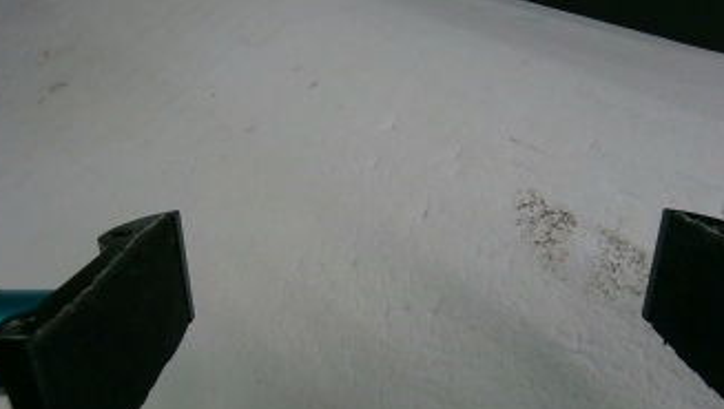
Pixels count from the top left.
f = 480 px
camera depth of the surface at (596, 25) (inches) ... 8
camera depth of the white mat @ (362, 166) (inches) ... 7
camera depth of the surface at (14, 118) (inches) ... 9
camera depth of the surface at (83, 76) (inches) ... 9
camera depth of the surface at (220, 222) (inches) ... 6
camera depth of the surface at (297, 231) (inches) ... 6
